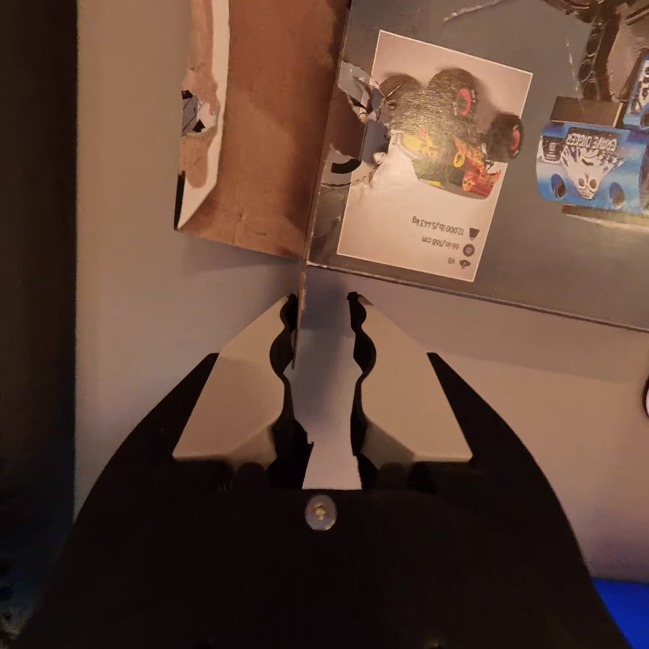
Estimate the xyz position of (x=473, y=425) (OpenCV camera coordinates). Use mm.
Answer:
(38, 26, 70)

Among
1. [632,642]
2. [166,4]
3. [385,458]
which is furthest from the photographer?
[632,642]

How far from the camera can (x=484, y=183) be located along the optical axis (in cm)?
9.3

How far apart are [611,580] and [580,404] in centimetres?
17.3

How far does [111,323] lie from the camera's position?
161 millimetres

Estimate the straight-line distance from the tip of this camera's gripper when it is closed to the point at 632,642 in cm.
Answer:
30.6

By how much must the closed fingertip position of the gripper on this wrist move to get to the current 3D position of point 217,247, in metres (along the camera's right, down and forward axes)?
(-0.062, -0.029, 0.005)

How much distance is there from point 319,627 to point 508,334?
0.195m

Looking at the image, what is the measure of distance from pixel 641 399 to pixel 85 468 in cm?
39.2

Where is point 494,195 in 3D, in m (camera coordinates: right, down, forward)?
(0.059, -0.045, 0.094)

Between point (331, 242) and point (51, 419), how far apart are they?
0.190 meters

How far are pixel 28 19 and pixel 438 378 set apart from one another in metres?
0.224

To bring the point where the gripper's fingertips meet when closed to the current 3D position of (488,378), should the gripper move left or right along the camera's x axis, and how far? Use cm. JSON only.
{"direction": "right", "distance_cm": 11.3}

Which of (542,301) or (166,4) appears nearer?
(542,301)

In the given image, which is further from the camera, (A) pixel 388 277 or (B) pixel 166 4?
(B) pixel 166 4

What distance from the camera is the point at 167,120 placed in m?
0.143

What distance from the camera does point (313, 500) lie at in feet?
0.169

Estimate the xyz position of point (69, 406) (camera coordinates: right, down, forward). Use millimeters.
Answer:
(-152, 49, 162)

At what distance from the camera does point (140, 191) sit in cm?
14.9

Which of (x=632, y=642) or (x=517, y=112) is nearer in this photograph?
(x=517, y=112)

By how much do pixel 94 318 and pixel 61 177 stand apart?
7.4cm

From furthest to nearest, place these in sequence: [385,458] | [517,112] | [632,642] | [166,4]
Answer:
[632,642] > [166,4] > [517,112] > [385,458]

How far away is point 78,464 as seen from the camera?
6.94 inches

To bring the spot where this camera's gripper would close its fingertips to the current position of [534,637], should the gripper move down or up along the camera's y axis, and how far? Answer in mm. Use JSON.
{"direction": "down", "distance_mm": 58}

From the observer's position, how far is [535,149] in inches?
3.63

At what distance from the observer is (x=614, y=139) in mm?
93

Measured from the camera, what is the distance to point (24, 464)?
0.508ft
